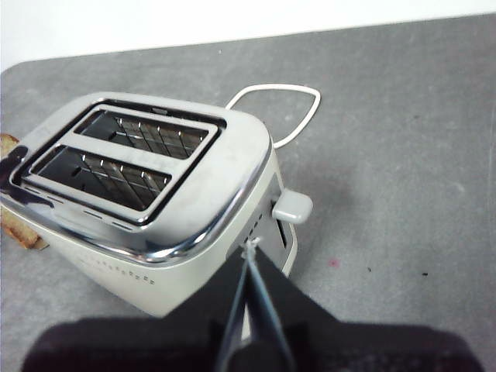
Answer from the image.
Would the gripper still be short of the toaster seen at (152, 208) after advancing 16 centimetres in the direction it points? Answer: no
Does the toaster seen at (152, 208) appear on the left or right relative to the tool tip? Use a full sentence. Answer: In the photo, the toaster seen at (152, 208) is found to the left of the gripper.
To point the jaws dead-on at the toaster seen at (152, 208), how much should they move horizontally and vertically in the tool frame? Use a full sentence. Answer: To center the toaster seen at (152, 208) on the tool axis, the gripper moves 6.9 centimetres left and 2.9 centimetres down.
